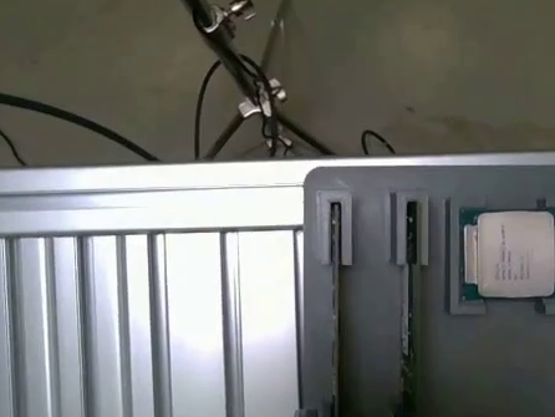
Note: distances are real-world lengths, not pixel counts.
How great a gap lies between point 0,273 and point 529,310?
28.5 cm

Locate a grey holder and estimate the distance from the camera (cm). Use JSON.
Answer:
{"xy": [504, 386], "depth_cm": 24.0}

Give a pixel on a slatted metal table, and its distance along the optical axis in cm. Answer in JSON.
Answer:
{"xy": [130, 334], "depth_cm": 27.1}

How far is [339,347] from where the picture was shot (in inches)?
9.84

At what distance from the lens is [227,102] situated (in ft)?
3.796

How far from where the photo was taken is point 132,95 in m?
1.190

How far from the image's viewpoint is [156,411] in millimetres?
267

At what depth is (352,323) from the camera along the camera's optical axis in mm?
249

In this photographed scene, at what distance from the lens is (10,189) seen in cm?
27.9

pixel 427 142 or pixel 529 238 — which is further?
pixel 427 142

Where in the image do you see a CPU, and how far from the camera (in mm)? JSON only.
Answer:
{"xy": [514, 254], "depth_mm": 229}

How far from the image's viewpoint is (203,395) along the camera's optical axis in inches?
10.42

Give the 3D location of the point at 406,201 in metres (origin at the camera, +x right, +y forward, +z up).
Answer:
(0.061, 0.227, 0.004)

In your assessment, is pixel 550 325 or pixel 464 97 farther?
pixel 464 97

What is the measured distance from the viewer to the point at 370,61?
113.1 cm

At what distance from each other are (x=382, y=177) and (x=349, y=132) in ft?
2.931

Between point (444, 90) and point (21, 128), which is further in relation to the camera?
point (21, 128)

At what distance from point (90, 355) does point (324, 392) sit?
130 millimetres

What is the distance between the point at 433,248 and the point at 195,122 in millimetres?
982

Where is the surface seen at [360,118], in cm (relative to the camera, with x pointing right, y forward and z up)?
(19.0, 112.4, 20.4)
